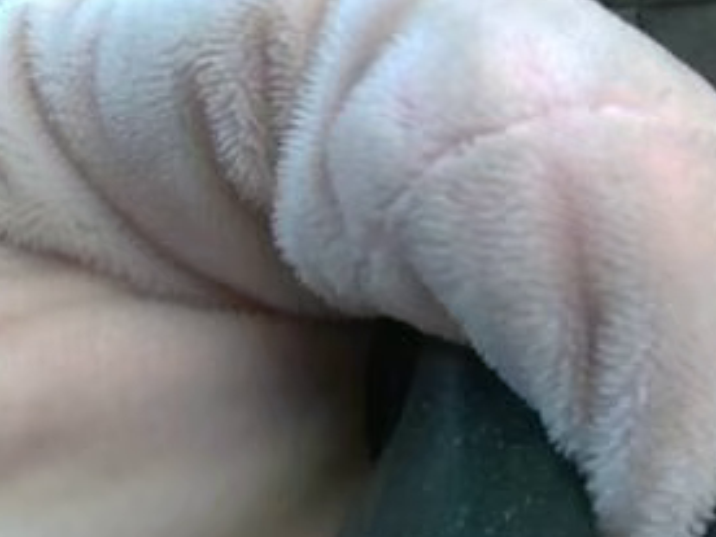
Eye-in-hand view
point-to-point distance pixel (143, 286)–pixel (374, 206) (cm)	3.7
pixel (172, 169) depth (cm)	9.1
distance camera to pixel (566, 320) (cm)	6.1
depth reading for pixel (457, 359) (cm)	7.1
d(pixel (566, 320), pixel (11, 112)) (cm)	5.9
measured distance pixel (172, 169) to pixel (457, 359) (cm)	3.3
